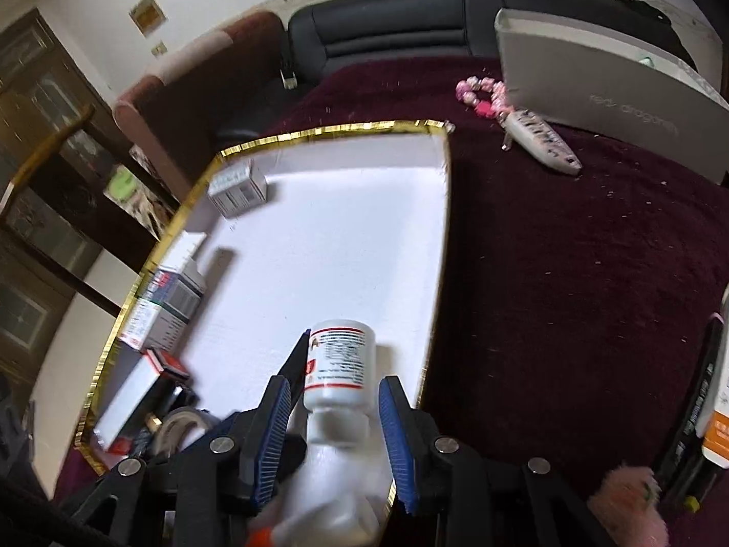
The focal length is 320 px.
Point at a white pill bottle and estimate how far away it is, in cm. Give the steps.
Pixel: (341, 369)
Endpoints: (338, 446), (341, 319)
Size in pixels = √((341 − 338)² + (446 − 319)²) = 127 px
True size ≈ 6.1 cm
Distance from the camera = focal length × true size / size in pixels = 320 × 6.1 / 127 = 15.4 cm
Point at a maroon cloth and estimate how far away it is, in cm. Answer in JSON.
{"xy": [582, 290], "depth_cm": 14.5}
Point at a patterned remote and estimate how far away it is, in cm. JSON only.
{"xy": [522, 126], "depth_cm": 19.3}
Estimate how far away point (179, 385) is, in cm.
19.2
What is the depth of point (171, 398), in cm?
18.8
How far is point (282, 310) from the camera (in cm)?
21.0
